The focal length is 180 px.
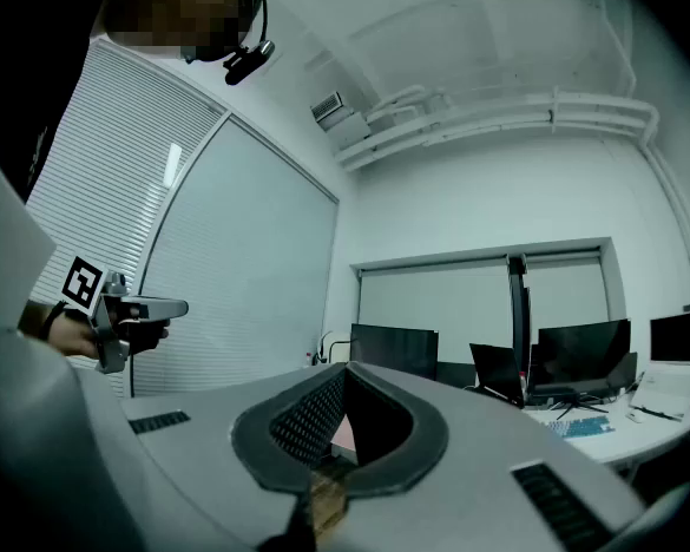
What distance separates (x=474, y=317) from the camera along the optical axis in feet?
3.636

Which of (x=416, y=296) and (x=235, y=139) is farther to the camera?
(x=416, y=296)

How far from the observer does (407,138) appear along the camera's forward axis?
138.2cm

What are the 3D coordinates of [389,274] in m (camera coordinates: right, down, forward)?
(0.418, -0.016, 1.628)

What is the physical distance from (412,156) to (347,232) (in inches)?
45.08

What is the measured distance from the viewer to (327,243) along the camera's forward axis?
153.2 cm

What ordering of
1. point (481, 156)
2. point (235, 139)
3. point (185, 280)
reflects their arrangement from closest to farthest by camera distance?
point (185, 280) < point (235, 139) < point (481, 156)

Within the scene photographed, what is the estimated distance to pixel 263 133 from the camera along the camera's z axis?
994 millimetres

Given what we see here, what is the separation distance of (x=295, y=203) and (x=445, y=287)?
52.60 inches

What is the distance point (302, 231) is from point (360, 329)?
850 mm

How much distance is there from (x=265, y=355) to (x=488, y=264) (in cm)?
168.0

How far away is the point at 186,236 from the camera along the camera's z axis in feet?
2.269

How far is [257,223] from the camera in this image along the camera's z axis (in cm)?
101.9

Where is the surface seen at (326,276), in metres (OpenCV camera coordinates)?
(-0.159, 0.005, 1.487)

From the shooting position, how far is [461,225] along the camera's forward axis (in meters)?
1.202

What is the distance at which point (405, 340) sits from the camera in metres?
1.046

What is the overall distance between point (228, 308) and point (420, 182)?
6.113 ft

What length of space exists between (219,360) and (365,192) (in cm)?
202.0

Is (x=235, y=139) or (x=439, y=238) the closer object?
(x=235, y=139)

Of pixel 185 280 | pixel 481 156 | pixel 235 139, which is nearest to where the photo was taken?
pixel 185 280

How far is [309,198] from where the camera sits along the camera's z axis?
4.578ft

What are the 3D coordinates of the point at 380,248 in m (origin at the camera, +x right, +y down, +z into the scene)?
(0.323, -0.254, 1.594)

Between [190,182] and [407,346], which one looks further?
[407,346]
